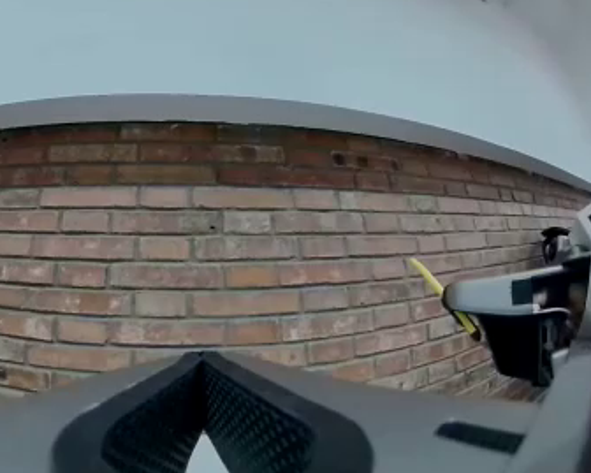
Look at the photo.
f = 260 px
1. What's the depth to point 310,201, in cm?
about 65.4 cm
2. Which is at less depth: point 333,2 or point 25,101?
point 25,101
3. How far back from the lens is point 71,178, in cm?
about 43.4 cm
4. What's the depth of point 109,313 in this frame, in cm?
about 42.7 cm
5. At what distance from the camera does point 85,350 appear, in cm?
about 39.2 cm
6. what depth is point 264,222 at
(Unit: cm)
about 59.6 cm
